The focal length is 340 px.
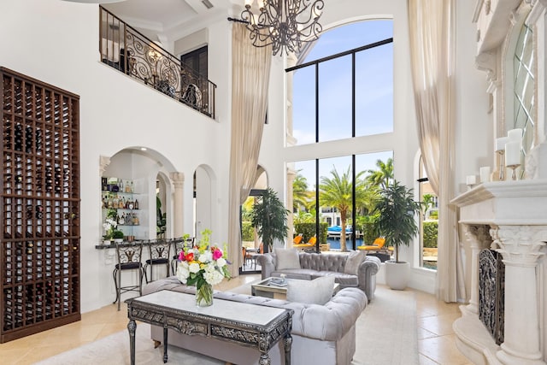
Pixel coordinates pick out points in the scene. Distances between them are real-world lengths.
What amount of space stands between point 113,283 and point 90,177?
1806 millimetres

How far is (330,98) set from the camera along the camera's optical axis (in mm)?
8641

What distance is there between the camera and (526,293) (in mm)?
2652

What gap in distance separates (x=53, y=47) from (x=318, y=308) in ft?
16.3

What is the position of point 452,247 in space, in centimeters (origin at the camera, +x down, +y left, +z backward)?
(112, -309, -590)

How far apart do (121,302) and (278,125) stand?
5591 millimetres

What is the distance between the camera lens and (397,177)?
730 cm

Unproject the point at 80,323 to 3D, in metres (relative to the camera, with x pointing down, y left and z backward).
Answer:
(1.92, 2.63, -4.66)

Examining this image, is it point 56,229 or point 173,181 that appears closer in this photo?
point 56,229

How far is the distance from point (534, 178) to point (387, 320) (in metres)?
2.98

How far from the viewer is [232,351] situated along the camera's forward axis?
3264mm

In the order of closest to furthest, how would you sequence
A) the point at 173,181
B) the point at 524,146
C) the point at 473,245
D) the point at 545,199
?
the point at 545,199
the point at 524,146
the point at 473,245
the point at 173,181

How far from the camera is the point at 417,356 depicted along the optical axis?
146 inches

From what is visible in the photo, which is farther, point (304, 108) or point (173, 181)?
point (304, 108)

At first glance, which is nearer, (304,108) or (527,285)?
(527,285)

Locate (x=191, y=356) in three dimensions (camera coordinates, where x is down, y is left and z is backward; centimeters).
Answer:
(186, 88, -365)

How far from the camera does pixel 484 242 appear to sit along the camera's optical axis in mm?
4305

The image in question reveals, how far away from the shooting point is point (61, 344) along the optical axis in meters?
3.94

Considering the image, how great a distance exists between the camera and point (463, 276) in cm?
583

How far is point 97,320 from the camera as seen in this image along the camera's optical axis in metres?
4.79

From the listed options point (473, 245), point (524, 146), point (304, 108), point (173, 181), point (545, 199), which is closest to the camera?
point (545, 199)

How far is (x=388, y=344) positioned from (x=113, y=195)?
5.94 metres

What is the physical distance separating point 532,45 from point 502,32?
749 mm
